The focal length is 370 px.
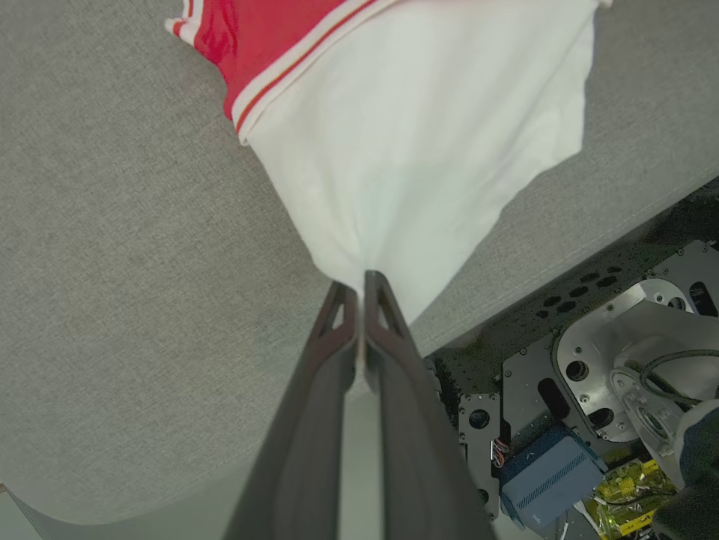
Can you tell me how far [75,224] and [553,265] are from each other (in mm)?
299

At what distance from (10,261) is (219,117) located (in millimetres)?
161

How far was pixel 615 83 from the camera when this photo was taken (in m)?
0.21

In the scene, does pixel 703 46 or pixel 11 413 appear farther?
pixel 11 413

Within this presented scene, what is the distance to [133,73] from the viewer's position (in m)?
0.20

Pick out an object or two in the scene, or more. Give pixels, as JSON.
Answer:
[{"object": "red shirt", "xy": [260, 37]}]

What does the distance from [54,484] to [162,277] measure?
18.1 cm

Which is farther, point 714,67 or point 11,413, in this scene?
point 11,413

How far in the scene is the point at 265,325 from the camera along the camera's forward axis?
0.23 metres

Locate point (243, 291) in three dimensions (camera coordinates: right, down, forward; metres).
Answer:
(-0.071, 0.013, 0.224)

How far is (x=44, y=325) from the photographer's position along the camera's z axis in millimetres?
222

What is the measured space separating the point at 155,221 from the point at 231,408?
12.9 centimetres

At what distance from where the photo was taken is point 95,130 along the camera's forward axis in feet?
0.66

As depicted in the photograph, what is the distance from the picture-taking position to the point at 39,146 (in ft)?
0.67

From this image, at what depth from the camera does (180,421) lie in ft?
0.79

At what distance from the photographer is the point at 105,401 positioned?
235 millimetres

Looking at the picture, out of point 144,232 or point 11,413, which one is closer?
point 144,232

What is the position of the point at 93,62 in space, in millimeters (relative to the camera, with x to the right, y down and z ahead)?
(-152, -118, 196)
